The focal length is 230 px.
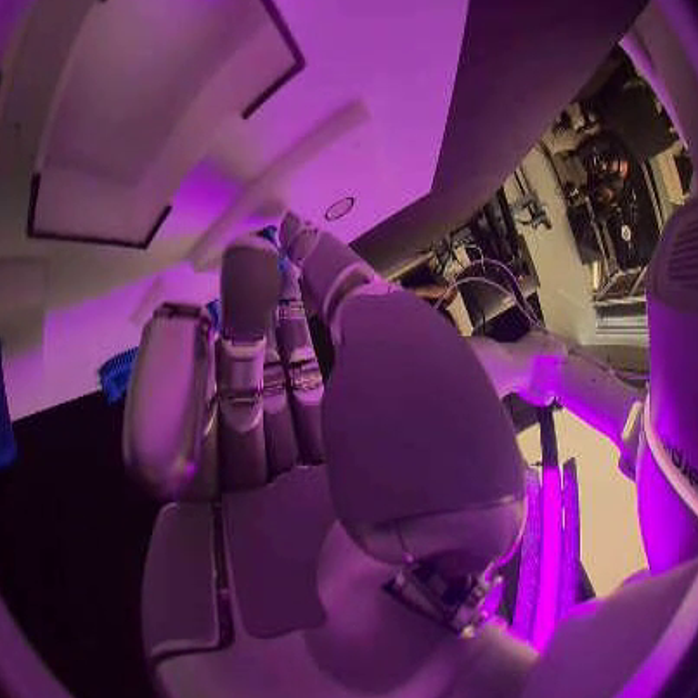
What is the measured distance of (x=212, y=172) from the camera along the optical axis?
68 millimetres

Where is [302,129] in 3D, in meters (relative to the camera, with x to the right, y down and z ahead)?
(-0.018, -0.069, 0.074)

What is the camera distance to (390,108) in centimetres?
8.5

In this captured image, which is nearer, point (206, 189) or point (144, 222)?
point (144, 222)

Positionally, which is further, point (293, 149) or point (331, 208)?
point (331, 208)

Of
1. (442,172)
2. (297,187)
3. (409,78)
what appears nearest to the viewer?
(409,78)

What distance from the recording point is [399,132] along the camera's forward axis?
0.105 m

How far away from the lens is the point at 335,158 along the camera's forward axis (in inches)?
3.97

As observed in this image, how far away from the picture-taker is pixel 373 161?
121mm

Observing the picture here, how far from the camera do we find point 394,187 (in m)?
0.169

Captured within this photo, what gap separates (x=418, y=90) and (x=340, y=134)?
43 millimetres

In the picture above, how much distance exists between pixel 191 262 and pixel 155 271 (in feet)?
0.071

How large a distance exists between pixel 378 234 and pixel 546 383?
438 millimetres

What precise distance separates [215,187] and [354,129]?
0.214 feet

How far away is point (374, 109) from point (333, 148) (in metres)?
0.024

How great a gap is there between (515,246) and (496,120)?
0.509 metres

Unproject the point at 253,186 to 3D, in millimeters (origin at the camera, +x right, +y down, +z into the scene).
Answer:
(-42, -57, 88)

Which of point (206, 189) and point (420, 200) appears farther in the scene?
point (420, 200)

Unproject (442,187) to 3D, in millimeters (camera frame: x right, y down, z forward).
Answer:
(106, -142, 223)

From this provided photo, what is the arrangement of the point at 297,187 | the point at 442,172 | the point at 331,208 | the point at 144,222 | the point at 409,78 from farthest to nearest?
the point at 442,172
the point at 331,208
the point at 297,187
the point at 409,78
the point at 144,222

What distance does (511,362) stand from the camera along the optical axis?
0.395 meters

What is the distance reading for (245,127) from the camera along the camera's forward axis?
0.194ft

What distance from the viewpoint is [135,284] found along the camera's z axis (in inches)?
3.54
